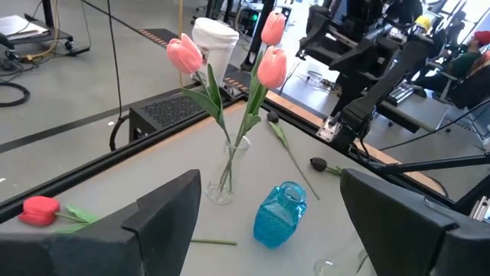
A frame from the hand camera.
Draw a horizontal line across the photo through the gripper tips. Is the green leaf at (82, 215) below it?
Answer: yes
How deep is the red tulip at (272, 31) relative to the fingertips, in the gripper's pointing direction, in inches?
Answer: 11.4 inches
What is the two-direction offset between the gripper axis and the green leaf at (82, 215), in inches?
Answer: 10.5 inches left and 7.2 inches down
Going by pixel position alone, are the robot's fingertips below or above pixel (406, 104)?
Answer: below
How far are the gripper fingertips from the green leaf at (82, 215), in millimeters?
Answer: 393 millimeters
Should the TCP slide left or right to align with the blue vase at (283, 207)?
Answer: right
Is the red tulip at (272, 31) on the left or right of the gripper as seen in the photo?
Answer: right
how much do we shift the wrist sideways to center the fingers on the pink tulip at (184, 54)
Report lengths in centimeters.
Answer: 8.1 centimeters left
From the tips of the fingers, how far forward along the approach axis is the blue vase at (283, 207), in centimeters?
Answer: 23.6 centimeters
